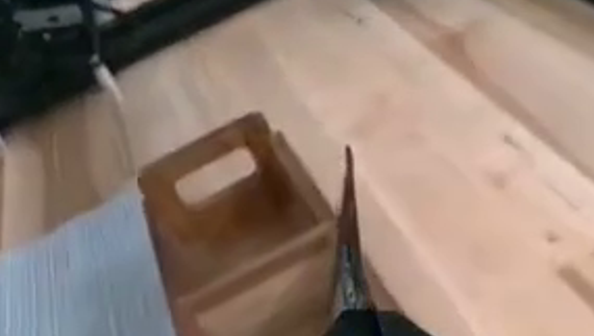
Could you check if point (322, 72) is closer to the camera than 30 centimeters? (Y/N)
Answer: N.
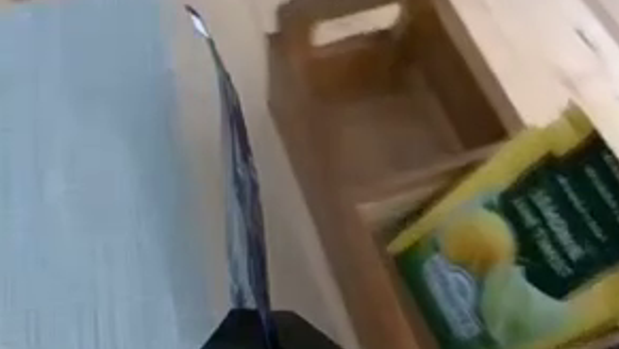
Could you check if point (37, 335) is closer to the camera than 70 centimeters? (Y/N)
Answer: Y.
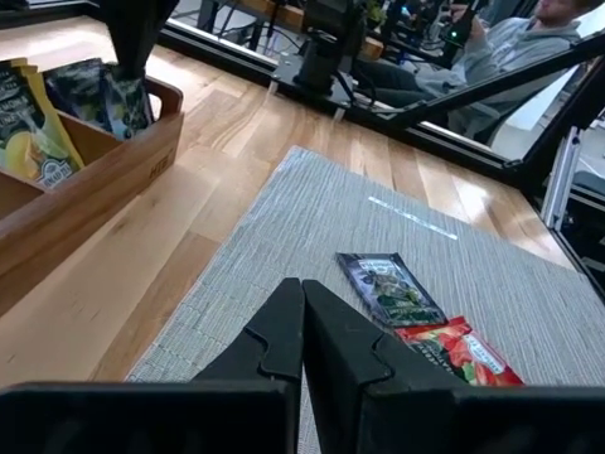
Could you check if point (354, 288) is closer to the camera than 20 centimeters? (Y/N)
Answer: N.
